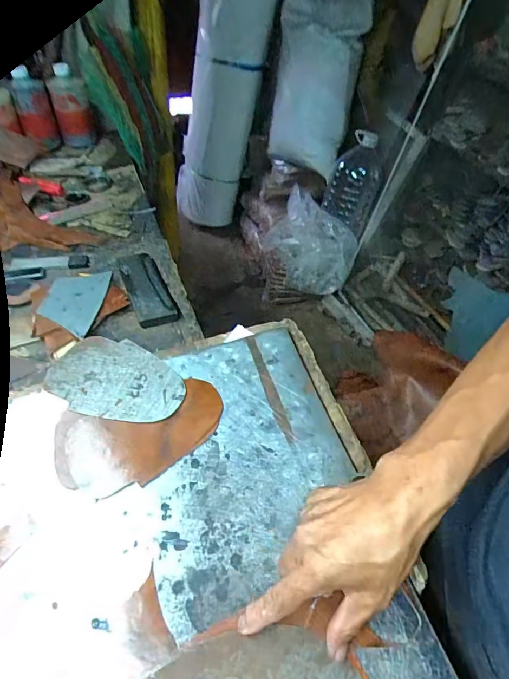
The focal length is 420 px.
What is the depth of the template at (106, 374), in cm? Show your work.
Edges: (47, 369), (185, 394)
Real span ≈ 15.9 cm
Span in the image = √((185 − 47)² + (394 − 369)²) = 140 px
Distance from the camera = focal length × real span ÷ span in the image = 420 × 15.9 ÷ 140 = 47.7 cm
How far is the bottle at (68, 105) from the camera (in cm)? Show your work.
Edges: (59, 62), (84, 148)
Real span ≈ 19.0 cm
Span in the image = √((84 − 59)² + (148 − 62)²) = 90 px
Distance from the camera = focal length × real span ÷ span in the image = 420 × 19.0 ÷ 90 = 88.7 cm
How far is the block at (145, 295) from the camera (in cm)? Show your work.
Edges: (133, 254), (162, 325)
Real span ≈ 11.0 cm
Span in the image = √((162 − 133)² + (325 − 254)²) = 77 px
Distance from the camera = focal length × real span ÷ span in the image = 420 × 11.0 ÷ 77 = 60.0 cm
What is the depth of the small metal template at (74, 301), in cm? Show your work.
Edges: (110, 271), (75, 337)
Real span ≈ 10.0 cm
Span in the image = √((110 − 75)² + (337 − 271)²) = 75 px
Distance from the camera = focal length × real span ÷ span in the image = 420 × 10.0 ÷ 75 = 56.0 cm
